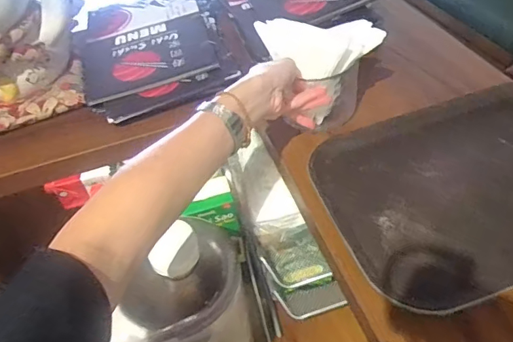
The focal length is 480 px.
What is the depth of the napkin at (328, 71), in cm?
61.8
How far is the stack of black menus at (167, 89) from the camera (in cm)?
79.5
